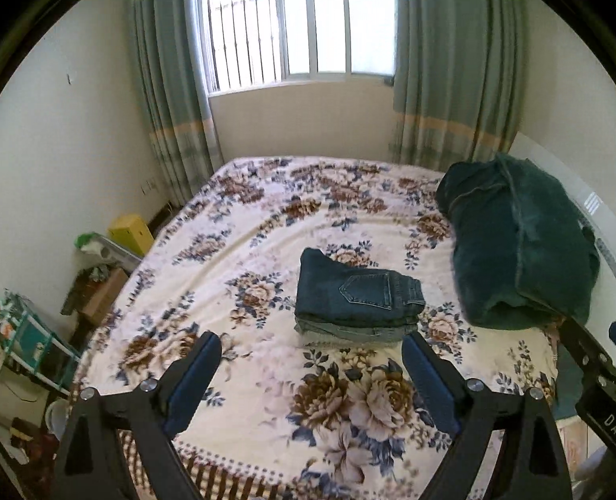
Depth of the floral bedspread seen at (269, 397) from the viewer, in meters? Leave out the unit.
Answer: 0.494
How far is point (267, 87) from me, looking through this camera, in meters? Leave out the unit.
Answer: 1.401
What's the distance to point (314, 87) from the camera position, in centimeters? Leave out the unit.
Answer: 135.4
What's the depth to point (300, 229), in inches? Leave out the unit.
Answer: 36.9
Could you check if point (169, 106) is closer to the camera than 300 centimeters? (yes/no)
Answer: Yes
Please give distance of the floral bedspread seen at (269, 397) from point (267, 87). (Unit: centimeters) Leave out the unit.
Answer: 175.5
